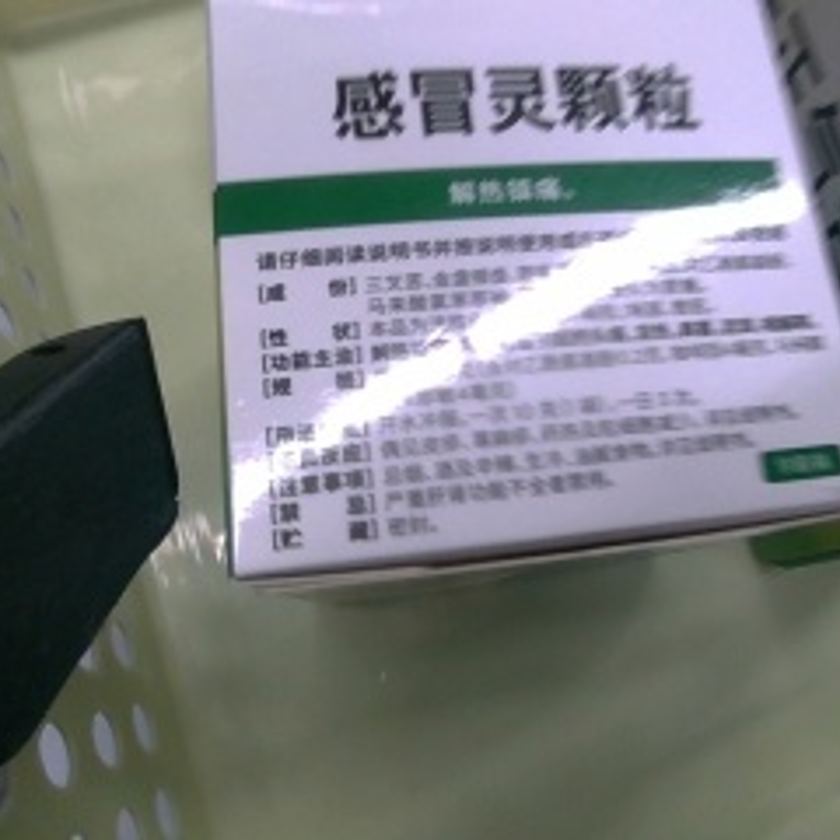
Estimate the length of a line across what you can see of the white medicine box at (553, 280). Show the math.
True size ~ 7.5 cm
Edges: (221, 295), (826, 269)
Apparent size = sqrt((826 - 221)**2 + (295 - 269)**2) = 606 px
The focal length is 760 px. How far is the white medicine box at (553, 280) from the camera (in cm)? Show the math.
Distance = focal length * true size / apparent size = 760 * 7.5 / 606 = 9.4 cm
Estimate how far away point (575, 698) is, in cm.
16.3
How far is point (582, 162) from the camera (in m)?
0.096
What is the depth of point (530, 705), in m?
0.161
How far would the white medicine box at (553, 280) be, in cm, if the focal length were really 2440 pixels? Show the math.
Distance = focal length * true size / apparent size = 2440 * 7.5 / 606 = 30.2 cm
